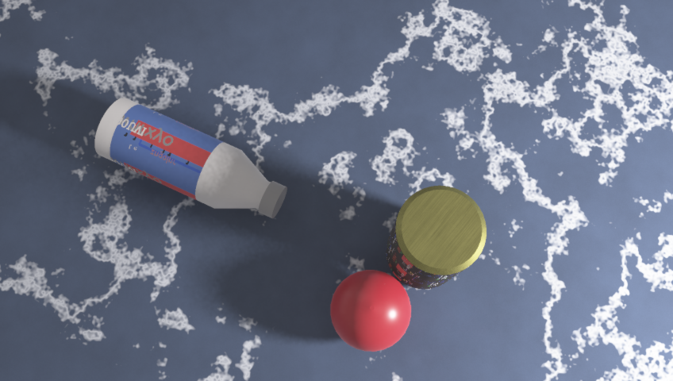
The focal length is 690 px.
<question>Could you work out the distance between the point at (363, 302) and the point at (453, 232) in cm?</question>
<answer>10 centimeters</answer>
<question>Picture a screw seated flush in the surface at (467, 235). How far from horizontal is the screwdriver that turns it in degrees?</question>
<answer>90°</answer>
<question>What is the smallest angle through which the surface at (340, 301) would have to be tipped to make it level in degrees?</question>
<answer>53°</answer>
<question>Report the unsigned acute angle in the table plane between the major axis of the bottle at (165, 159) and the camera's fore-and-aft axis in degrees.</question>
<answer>63°</answer>
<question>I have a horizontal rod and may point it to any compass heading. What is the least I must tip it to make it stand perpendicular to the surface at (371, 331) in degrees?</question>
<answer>56°</answer>
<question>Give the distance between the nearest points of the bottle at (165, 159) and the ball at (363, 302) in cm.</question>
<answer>8 centimeters</answer>
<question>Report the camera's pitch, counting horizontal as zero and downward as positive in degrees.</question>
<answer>77°</answer>
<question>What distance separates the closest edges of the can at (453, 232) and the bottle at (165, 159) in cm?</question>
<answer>10 centimeters</answer>
